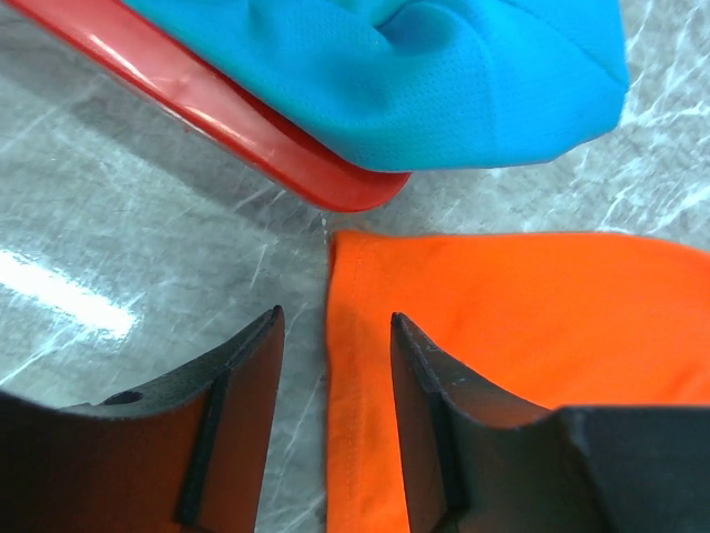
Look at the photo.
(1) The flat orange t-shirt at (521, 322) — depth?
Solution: 23.3 cm
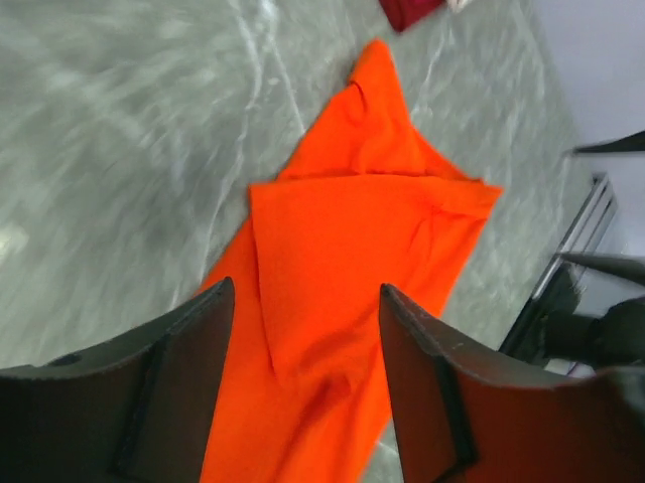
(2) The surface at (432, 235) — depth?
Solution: 36.9 cm
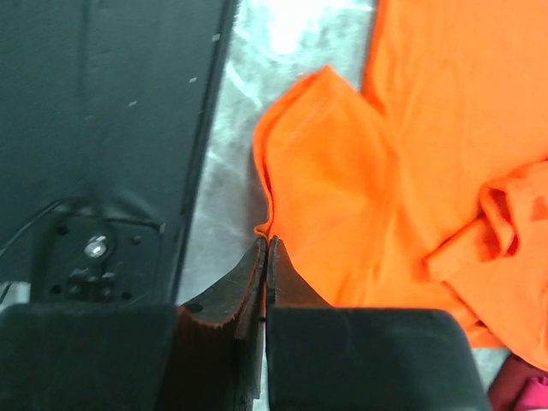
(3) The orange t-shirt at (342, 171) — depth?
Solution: 23.2 cm
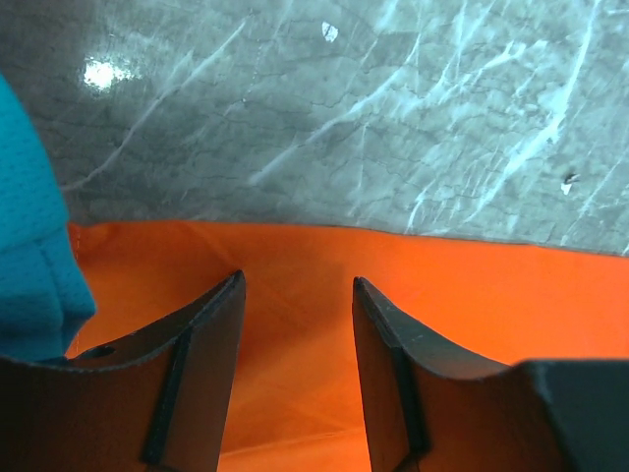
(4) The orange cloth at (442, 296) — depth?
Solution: 20.6 cm
